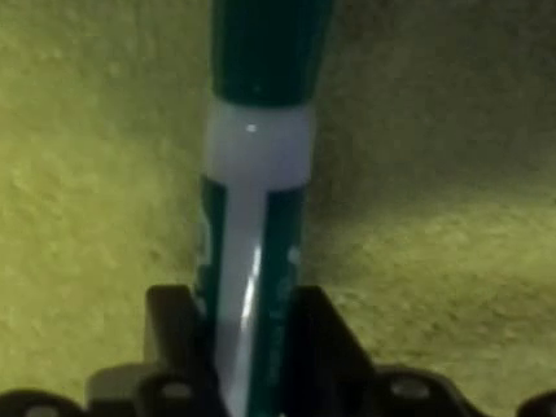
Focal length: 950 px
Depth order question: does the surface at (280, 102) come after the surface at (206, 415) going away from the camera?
Yep
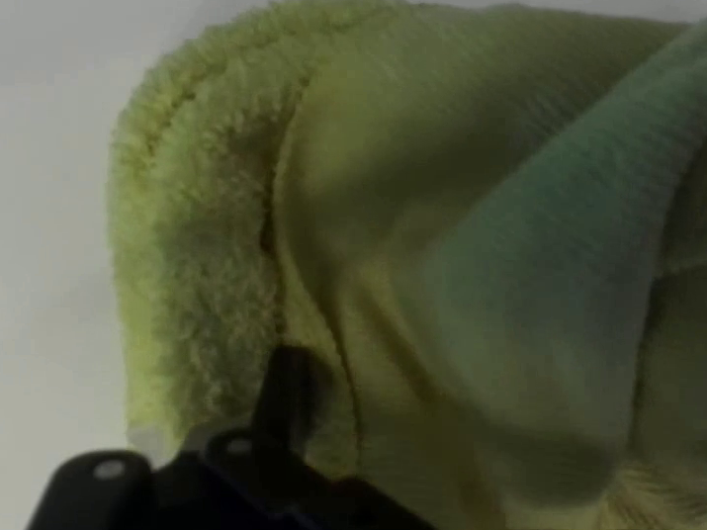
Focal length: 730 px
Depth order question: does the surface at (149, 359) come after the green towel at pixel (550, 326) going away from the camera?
Yep
